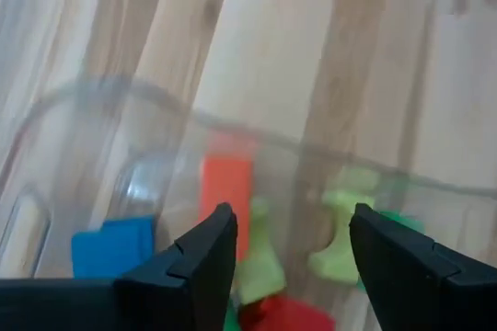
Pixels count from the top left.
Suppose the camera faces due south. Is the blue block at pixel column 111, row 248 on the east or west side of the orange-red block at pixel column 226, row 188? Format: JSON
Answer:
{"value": "east"}
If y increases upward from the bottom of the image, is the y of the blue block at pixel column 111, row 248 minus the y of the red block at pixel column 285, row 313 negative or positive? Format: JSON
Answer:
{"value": "positive"}
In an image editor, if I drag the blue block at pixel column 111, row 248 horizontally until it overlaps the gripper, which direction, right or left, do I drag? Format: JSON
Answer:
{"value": "right"}
